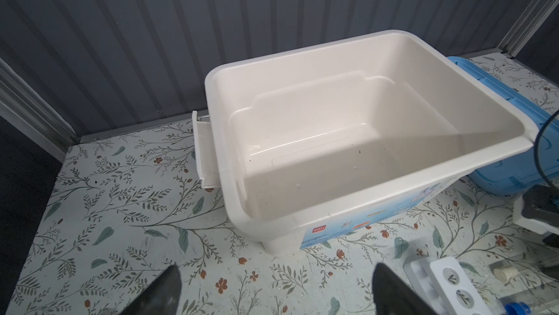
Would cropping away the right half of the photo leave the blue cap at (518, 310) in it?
No.
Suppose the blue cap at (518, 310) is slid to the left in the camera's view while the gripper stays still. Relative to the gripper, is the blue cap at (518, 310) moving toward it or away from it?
Toward it.
